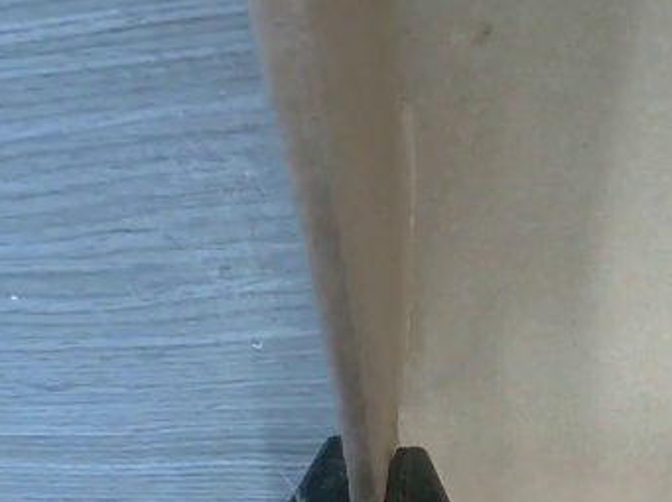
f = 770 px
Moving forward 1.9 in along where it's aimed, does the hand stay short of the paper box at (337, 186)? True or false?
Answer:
False
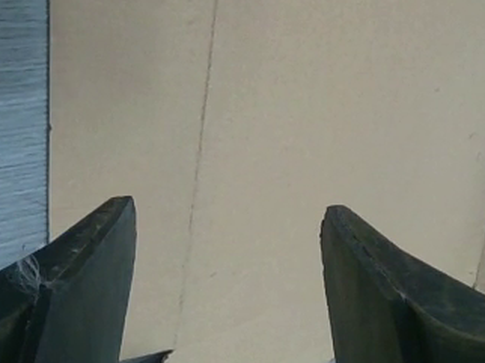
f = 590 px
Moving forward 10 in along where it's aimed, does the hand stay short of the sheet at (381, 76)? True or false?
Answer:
False
